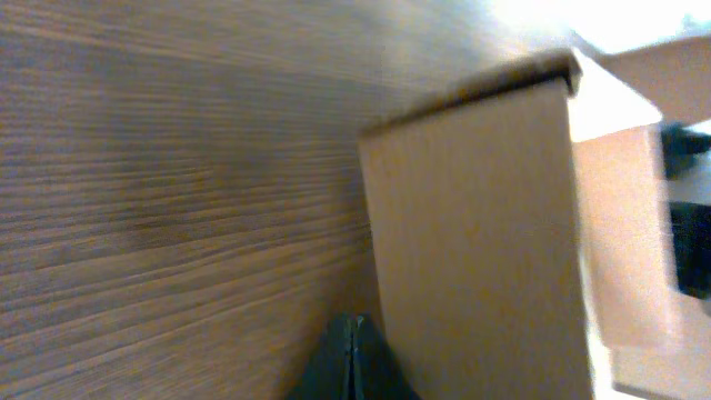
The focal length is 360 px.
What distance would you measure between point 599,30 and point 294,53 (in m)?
0.694

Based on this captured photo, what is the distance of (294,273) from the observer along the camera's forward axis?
176mm

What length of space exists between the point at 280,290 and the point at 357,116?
4.16 inches

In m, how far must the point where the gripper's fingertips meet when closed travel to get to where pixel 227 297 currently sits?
0.077

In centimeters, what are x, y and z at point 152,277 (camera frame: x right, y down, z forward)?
(-7.4, 2.8, 13.0)

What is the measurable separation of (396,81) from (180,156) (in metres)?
0.149

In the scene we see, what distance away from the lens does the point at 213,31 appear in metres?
0.147

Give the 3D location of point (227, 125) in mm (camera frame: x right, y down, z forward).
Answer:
(-54, -32, 151)

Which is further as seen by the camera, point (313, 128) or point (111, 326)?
point (313, 128)

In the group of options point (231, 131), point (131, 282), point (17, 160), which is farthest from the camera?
point (231, 131)

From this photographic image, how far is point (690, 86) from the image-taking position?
0.728 metres

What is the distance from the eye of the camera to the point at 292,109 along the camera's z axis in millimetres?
176

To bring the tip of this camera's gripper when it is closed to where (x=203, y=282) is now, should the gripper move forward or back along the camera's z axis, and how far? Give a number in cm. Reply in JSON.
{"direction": "forward", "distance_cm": 4.8}

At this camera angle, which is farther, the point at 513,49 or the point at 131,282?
the point at 513,49

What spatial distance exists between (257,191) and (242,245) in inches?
0.95

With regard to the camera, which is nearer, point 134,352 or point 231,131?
point 134,352

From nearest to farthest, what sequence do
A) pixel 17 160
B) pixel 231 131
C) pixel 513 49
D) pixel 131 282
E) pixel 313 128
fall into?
pixel 17 160, pixel 131 282, pixel 231 131, pixel 313 128, pixel 513 49

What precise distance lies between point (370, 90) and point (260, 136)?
8.4 centimetres

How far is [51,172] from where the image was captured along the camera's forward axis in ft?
0.359

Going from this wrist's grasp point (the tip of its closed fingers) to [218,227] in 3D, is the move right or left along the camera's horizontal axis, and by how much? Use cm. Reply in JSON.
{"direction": "left", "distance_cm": 5.6}

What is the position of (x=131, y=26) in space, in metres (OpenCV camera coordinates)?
(-0.079, -0.061, 0.125)

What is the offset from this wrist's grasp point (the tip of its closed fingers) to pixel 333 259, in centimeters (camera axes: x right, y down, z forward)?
(-1.2, -0.2, 10.0)

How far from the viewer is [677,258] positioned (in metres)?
0.270

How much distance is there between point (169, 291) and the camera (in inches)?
5.27

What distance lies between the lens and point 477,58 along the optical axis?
1.059 feet

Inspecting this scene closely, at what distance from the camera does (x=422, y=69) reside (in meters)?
0.259

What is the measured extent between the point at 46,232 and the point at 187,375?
0.071 meters
